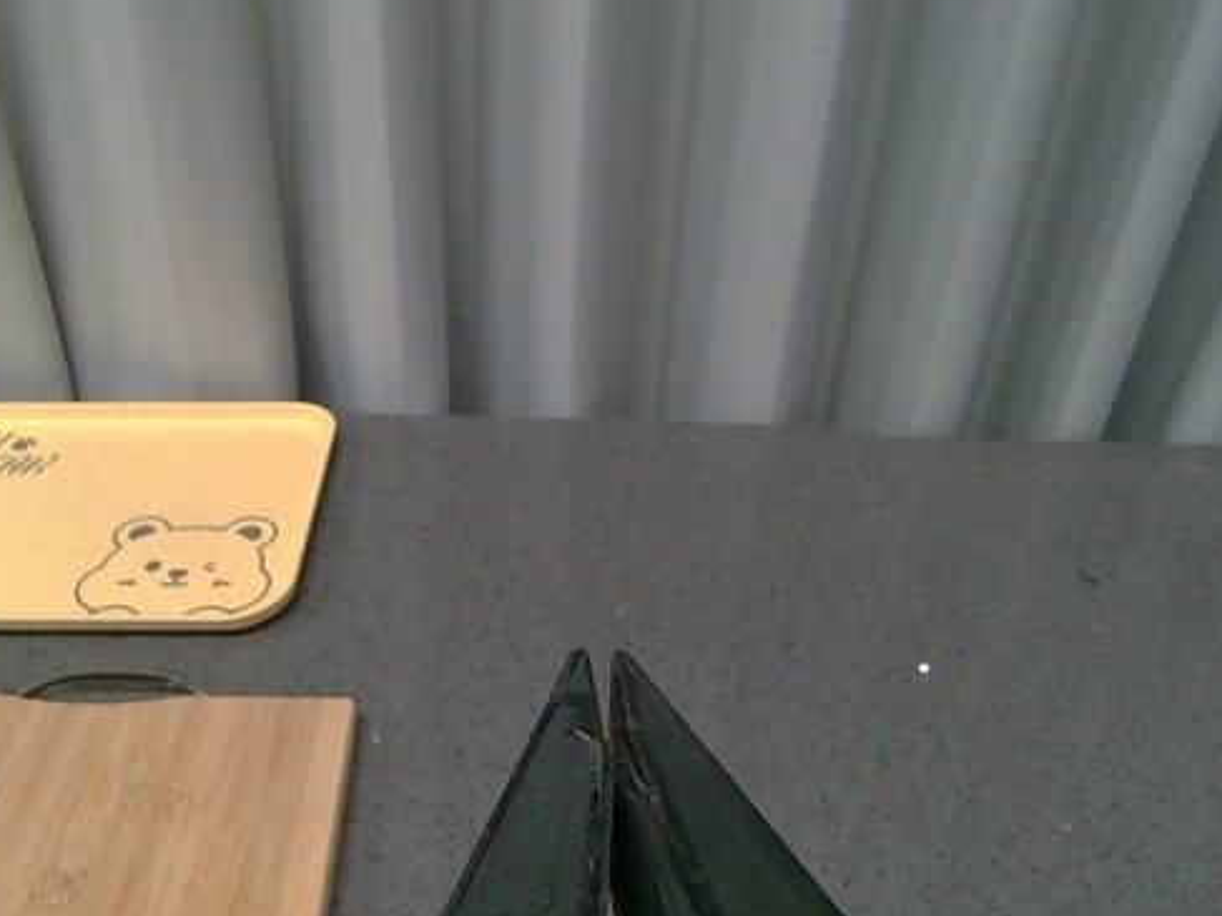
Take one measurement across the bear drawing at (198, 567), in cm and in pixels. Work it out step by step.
Physical size ≈ 9.6 cm
Endpoints: (94, 567), (264, 567)
Size in the image = 264 - 94 = 170 px
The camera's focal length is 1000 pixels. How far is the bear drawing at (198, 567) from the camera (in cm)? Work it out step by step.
Distance = focal length * physical size / size in the image = 1000 * 9.6 / 170 = 56.5 cm
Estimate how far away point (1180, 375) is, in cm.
68.4
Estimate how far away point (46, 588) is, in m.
0.54
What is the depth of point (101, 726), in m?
0.44
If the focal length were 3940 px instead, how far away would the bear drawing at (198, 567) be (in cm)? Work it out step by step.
Distance = focal length * physical size / size in the image = 3940 * 9.6 / 170 = 222.5 cm
